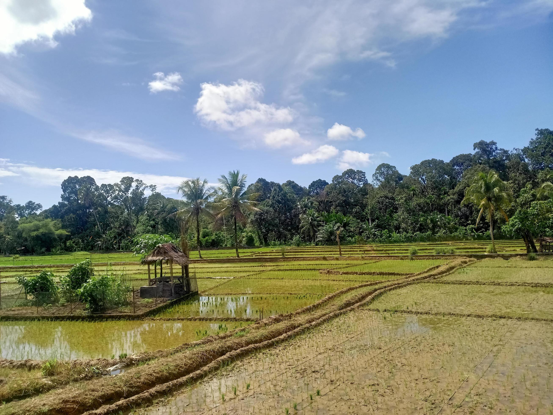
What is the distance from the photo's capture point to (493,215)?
1399 inches

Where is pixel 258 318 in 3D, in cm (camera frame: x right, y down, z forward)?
(-48, 306, 1020)

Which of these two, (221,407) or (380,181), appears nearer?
(221,407)

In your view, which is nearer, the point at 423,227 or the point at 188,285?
the point at 188,285

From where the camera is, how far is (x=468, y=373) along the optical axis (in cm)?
589

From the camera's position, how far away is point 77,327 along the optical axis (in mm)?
10367

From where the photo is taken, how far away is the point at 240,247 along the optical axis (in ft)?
151

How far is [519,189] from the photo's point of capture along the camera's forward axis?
42.5 meters

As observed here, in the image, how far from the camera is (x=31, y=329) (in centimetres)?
1040

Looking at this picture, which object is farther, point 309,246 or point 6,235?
point 6,235

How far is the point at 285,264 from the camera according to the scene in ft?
84.2

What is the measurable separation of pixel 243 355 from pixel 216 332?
7.34ft

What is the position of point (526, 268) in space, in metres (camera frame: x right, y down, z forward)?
(12.03, 2.94, 17.88)

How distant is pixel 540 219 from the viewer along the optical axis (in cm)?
2167

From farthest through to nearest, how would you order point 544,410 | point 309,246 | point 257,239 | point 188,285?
point 257,239, point 309,246, point 188,285, point 544,410

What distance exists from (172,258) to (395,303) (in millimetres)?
8082

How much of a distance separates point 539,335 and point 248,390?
20.5 ft

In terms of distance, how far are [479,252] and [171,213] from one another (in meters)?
40.8

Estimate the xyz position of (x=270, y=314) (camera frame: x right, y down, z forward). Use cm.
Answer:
(-16, 313, 1091)

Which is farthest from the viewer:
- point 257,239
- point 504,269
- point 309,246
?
point 257,239

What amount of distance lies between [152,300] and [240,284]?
4.74m

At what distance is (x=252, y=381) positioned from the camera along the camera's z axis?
595 centimetres

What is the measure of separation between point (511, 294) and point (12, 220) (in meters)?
61.1
